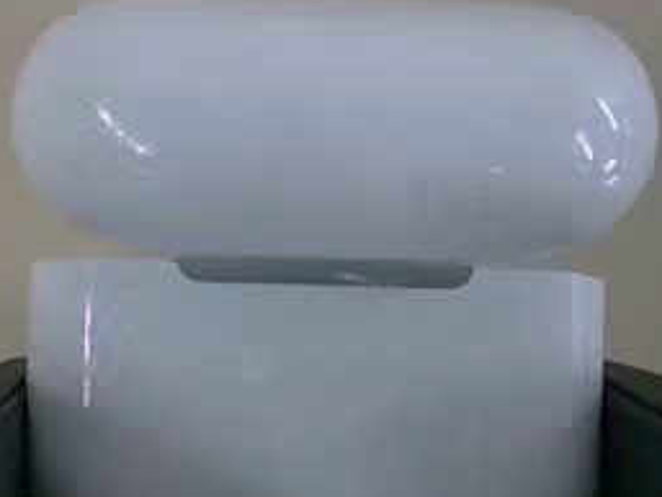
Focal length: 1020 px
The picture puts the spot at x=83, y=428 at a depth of 8.2 centimetres.
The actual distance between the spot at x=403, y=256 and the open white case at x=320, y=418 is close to 1.5 centimetres.
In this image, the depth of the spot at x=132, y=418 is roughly 8.1 centimetres.
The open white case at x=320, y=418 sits 8.2 centimetres from the camera.
